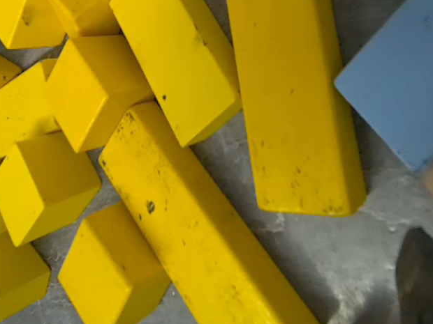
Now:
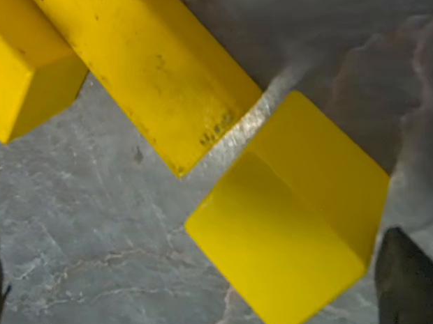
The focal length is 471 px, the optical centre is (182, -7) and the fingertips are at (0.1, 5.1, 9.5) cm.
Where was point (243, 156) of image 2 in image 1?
out of view
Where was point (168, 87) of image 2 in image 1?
[241, 316]
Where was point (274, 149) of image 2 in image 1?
out of view
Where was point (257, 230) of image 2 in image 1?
out of view
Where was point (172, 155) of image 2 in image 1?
out of view
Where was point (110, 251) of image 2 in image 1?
out of view
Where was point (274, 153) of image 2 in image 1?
out of view
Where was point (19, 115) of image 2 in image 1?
out of view
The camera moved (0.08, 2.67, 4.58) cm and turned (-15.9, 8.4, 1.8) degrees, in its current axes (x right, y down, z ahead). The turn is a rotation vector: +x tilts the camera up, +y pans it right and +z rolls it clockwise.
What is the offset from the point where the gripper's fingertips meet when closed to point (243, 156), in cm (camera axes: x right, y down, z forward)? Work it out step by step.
Same point in image 1: out of view, so can't triangulate
Depth by eye ~ 10.1 cm
Right of the camera ~ 1.3 cm
Down from the camera ~ 3.3 cm
From the fingertips = (right, down, depth) - fingertips = (1.3, 3.3, 10.1) - (0.1, 5.1, 9.5) = (1.2, -1.8, 0.6) cm
Between the fingers? maybe
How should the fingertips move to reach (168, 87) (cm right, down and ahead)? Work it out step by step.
Same point in image 1: (241, 316)
Lens distortion: small, but non-square pixels can throw off triangulation
Depth by eye ~ 12.3 cm
Right of the camera ~ -0.4 cm
Down from the camera ~ 2.3 cm
From the fingertips = (right, down, depth) - fingertips = (-0.4, 2.3, 12.3) - (0.1, 5.1, 9.5) = (-0.5, -2.8, 2.8) cm
Between the fingers? no
